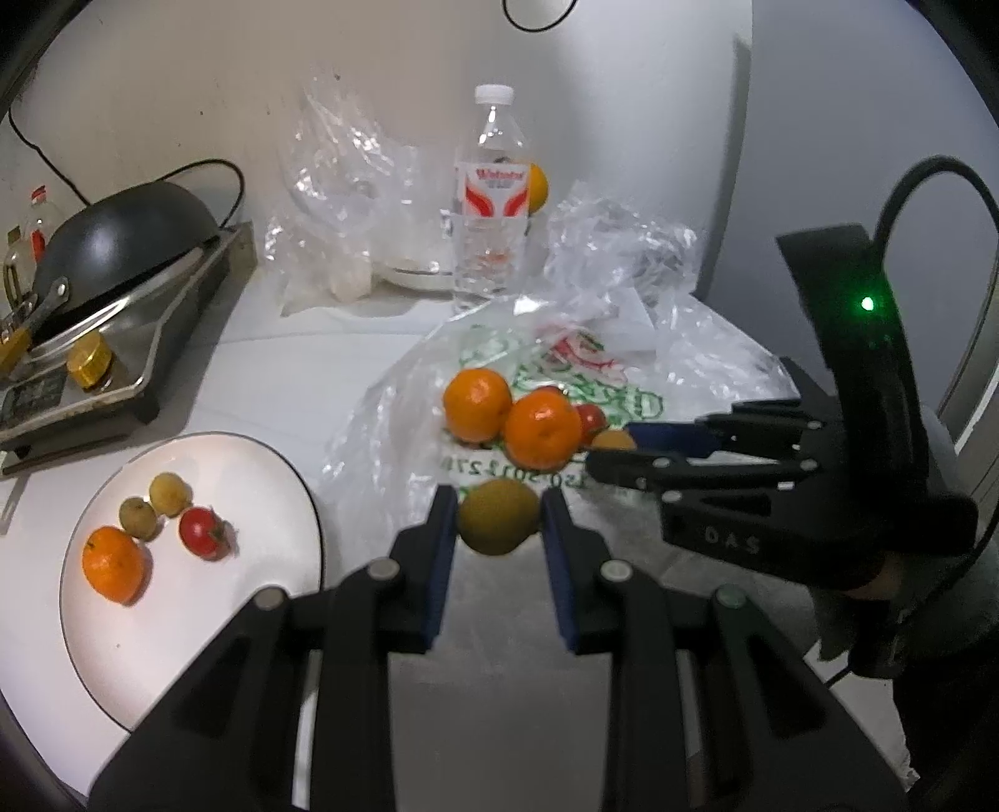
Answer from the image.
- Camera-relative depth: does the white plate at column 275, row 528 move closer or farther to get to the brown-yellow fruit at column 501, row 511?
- Closer
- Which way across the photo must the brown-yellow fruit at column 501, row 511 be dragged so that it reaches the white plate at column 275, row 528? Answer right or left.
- Left
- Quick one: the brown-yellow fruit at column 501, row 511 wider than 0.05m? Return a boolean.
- False
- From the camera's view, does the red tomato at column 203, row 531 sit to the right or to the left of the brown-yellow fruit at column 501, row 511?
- Left
